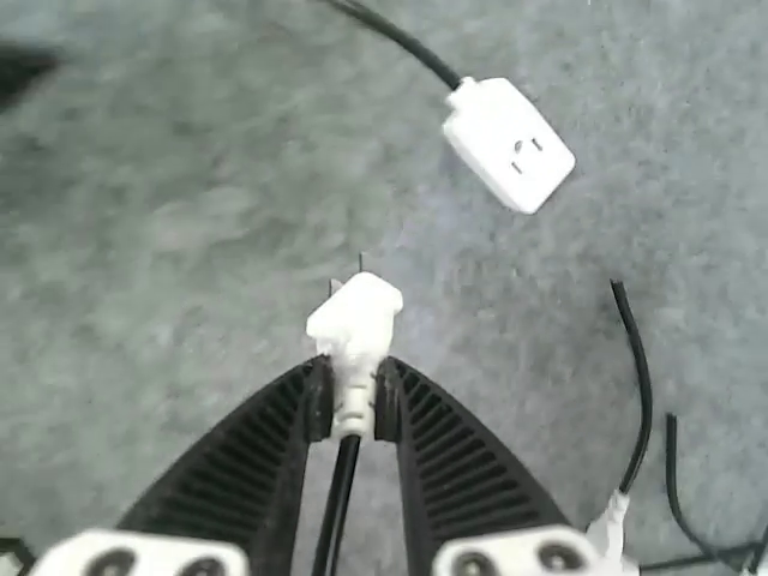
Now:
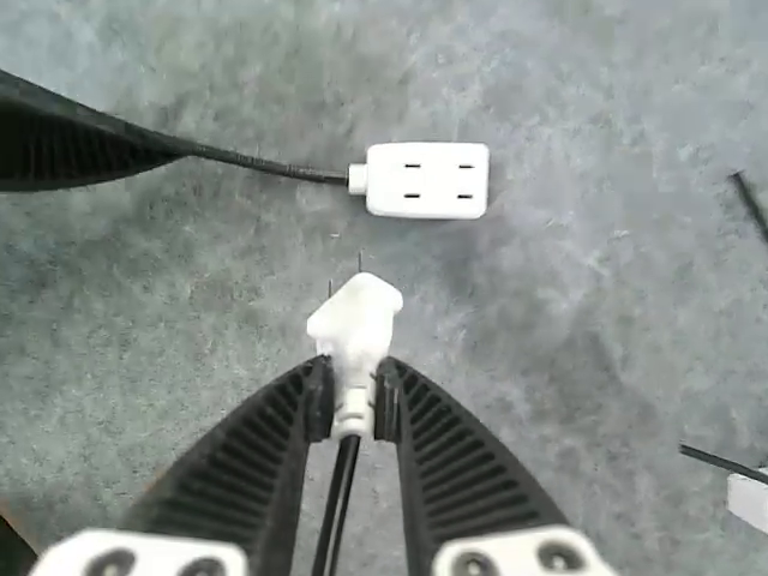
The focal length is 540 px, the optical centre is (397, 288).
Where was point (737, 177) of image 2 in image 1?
[617, 281]
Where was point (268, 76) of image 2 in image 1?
[137, 82]
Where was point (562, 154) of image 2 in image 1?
[445, 227]
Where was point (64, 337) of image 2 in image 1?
out of view
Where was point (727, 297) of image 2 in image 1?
[577, 391]
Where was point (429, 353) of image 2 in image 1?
hidden
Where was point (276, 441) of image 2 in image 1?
on the gripper
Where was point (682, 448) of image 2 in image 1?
hidden
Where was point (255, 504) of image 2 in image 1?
on the gripper
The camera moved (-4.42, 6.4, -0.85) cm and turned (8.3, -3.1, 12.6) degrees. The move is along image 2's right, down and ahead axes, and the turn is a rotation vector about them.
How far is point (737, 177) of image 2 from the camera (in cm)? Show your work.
Same point in image 1: (617, 281)
Lens distortion: small
Without the rotation = (617, 281) rotated by (-8.3, 3.1, -12.6) degrees = (654, 307)
Parallax in y = 307 - 177 = 130 px
Pixels from centre = 307 - 288 = 19 px
Depth = (focal length × move down - pixels from centre × move ahead) / parallax = (540 × 6.4 - 19 × (-0.85)) / 130 = (3456 - (-16.15)) / 130 = 3472.15 / 130 = 26.7 cm
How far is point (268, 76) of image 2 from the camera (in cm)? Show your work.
Same point in image 1: (137, 82)
Lens distortion: small
Without the rotation = (137, 82) rotated by (-8.3, 3.1, -12.6) degrees = (153, 225)
Parallax in y = 225 - 76 = 149 px
Pixels from centre = 225 - 288 = -63 px
Depth = (focal length × move down - pixels from centre × move ahead) / parallax = (540 × 6.4 - (-63) × (-0.85)) / 149 = (3456 - 53.55) / 149 = 3402.45 / 149 = 22.8 cm
